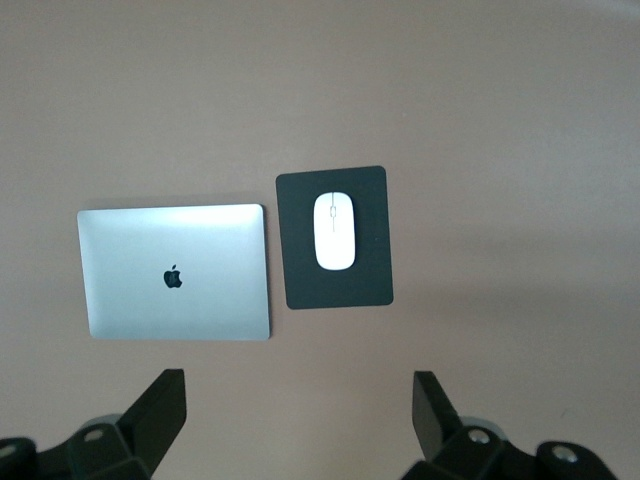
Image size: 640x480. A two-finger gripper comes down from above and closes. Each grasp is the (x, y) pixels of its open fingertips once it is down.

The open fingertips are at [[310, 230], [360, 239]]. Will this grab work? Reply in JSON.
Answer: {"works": true}

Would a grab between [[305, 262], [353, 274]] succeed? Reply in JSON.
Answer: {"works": false, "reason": "slips"}

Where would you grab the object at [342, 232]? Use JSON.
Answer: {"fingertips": [[309, 230], [361, 230]]}

